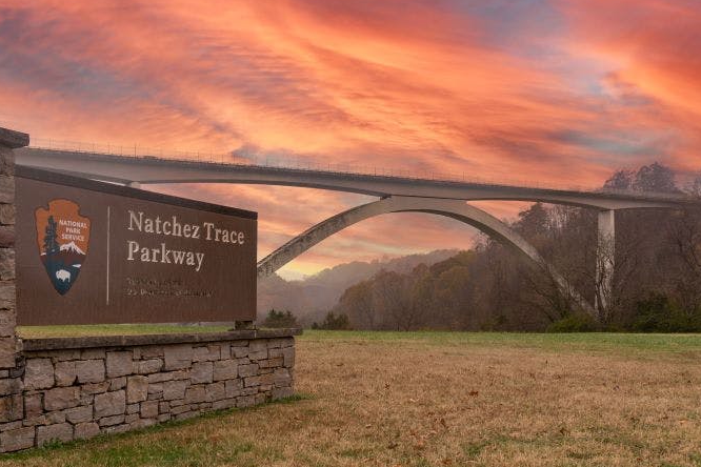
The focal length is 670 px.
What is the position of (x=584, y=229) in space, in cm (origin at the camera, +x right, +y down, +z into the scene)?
(2010, -20, 5881)

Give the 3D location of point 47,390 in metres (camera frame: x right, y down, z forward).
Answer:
(-3.09, 1.60, 6.52)

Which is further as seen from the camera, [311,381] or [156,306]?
[311,381]

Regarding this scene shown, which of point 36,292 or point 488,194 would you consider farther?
point 488,194

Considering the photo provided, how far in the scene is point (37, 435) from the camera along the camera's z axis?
638 cm

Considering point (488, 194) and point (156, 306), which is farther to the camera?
point (488, 194)

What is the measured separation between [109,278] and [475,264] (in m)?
59.9

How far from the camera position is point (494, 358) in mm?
17993

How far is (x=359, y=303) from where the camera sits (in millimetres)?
69376

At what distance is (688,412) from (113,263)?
7.82 metres

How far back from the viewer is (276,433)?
728 cm

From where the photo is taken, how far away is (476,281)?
199 ft

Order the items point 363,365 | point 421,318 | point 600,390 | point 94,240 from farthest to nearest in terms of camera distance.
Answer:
1. point 421,318
2. point 363,365
3. point 600,390
4. point 94,240

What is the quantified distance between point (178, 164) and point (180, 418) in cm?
4105

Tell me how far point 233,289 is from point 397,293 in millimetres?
57799

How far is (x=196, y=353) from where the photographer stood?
8.49 m

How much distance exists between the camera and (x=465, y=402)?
9.84 m

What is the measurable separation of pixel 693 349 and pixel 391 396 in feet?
50.5

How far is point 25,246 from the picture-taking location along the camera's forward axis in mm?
6600

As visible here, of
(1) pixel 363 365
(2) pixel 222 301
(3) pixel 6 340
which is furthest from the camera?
(1) pixel 363 365

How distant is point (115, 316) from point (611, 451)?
5582 mm

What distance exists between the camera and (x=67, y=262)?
23.1 ft

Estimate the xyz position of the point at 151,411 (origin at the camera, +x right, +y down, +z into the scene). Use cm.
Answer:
(-238, 213, 769)
